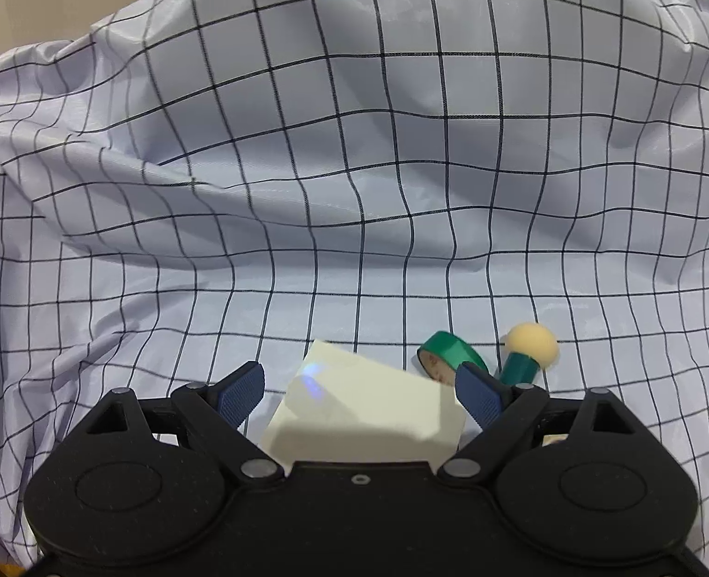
Out of the spot at pixel (396, 25) and the spot at pixel (306, 210), the one further from the camera is the spot at pixel (306, 210).
The direct distance between the spot at pixel (396, 25) and the white box located at (364, 410) works out to 22.9 cm.
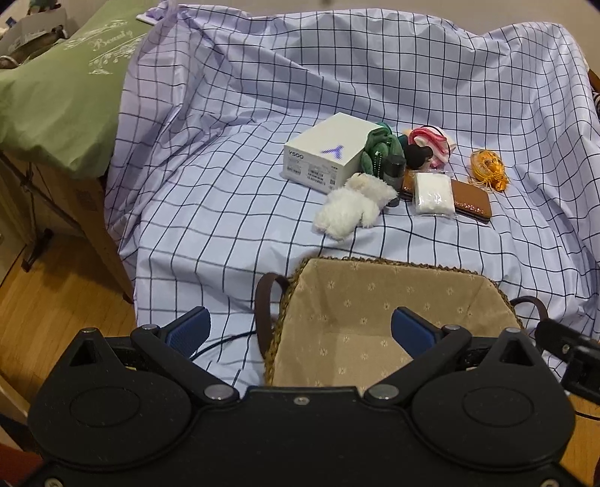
Out of the white packet located at (431, 193) and the pink-and-white rolled cloth located at (431, 144), the one further from the camera is the pink-and-white rolled cloth.
The direct distance between the green plush toy located at (378, 150) and the orange knotted ornament located at (487, 166) works out to 22.9 cm.
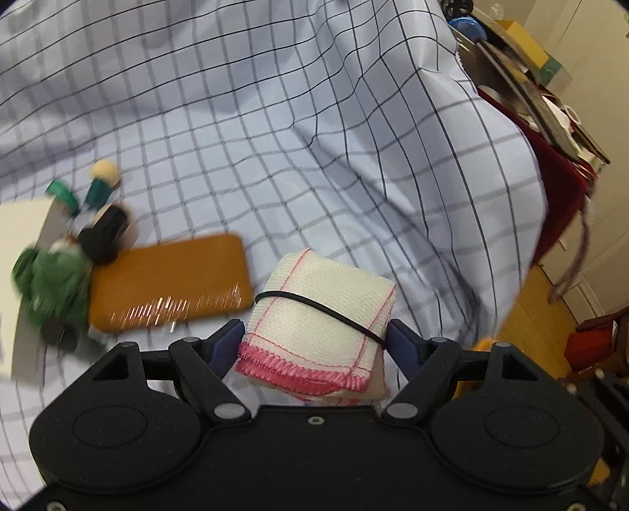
Out of the spot at pixel (165, 289) and the checked sheet located at (275, 118), the one further from the camera is the checked sheet located at (275, 118).
The direct distance between the checked sheet located at (275, 118) and the folded white cloth located at (318, 337) works out to 33.6 cm.
